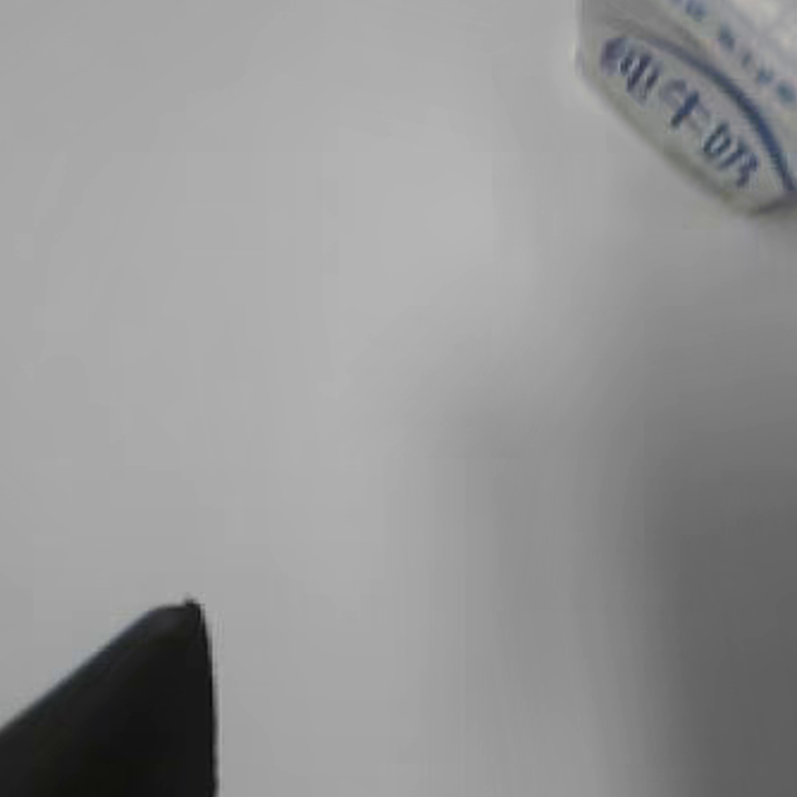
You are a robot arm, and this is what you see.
(1) Give the fingertip-relative position of the carton located at (767, 48), gripper frame.
Solution: Approximately 4 cm to the right, 6 cm up and 11 cm forward.
